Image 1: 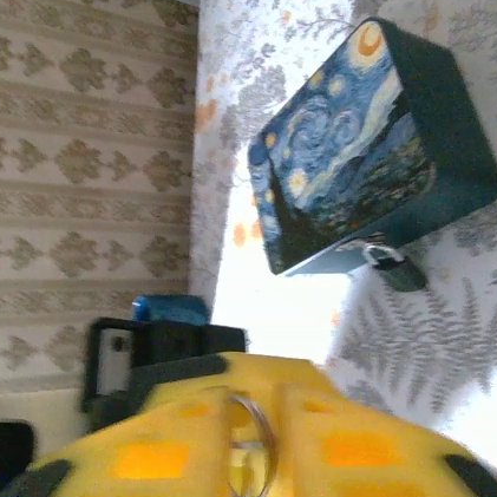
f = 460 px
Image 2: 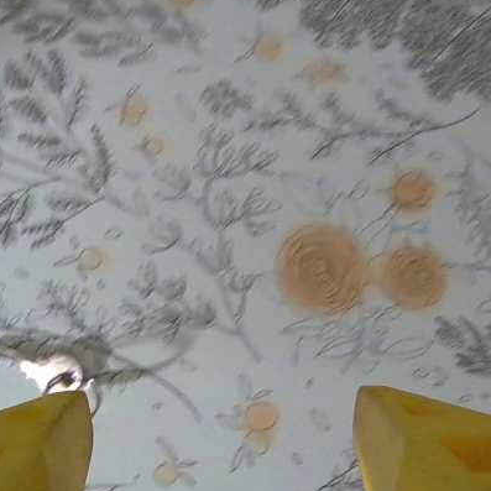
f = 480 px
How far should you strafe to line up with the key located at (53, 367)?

The off-center distance of the key located at (53, 367) from the gripper centerline is 0.065 metres left.

